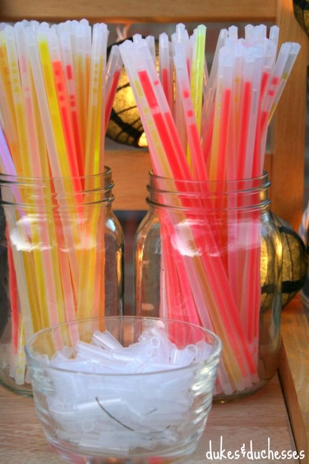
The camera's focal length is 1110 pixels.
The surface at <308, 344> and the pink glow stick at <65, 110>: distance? Roughly 21.0cm
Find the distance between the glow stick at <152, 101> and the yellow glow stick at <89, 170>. Roughly 5.9cm
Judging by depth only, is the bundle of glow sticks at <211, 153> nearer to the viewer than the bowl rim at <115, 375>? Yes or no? No
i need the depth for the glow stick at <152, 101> Roughly 59.6cm
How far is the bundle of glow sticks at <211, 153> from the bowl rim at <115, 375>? Roughly 14.8cm
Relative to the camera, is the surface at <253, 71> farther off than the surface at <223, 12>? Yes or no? No
